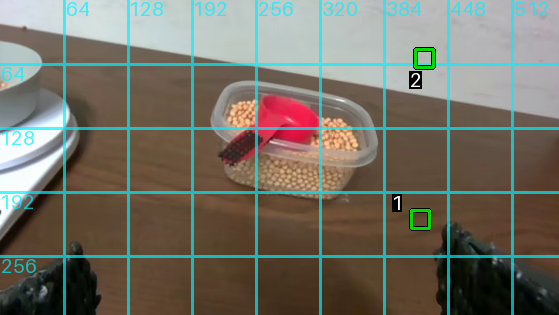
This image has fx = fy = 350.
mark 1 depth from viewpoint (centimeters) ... 37.2
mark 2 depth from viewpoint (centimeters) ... 59.6
